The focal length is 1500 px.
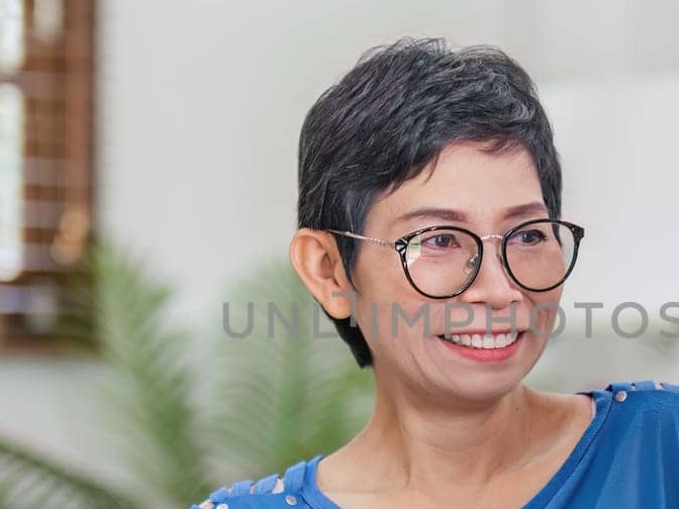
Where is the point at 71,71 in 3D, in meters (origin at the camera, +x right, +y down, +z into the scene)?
(-0.63, -0.43, 3.59)

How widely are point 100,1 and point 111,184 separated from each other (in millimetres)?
438

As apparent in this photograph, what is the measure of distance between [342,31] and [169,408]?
3.54 feet

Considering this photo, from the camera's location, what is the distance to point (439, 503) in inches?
53.4

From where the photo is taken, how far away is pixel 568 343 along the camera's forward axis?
381cm

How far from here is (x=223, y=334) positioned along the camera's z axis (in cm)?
358

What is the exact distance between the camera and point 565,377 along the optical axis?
3.80 metres

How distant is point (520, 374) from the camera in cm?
130

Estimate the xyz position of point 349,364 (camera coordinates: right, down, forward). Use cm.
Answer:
(2, 25, 336)

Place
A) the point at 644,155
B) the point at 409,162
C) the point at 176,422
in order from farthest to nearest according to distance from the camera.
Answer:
1. the point at 176,422
2. the point at 644,155
3. the point at 409,162

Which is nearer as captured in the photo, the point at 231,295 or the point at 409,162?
the point at 409,162

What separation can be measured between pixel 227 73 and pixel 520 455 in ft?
8.05

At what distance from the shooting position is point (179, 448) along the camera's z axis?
3332 mm

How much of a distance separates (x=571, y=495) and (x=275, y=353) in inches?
83.9

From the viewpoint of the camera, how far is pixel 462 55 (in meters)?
1.33

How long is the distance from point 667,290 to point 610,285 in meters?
0.11

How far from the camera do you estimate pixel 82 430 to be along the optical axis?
3.56m

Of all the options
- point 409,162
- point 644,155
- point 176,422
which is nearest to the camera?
point 409,162

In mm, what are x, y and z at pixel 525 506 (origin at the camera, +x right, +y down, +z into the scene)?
(167, 227, 1331)

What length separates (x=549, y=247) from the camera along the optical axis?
1.32 metres

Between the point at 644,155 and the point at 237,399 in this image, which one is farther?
the point at 237,399

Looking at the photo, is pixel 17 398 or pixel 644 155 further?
pixel 17 398

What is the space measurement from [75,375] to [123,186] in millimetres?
466
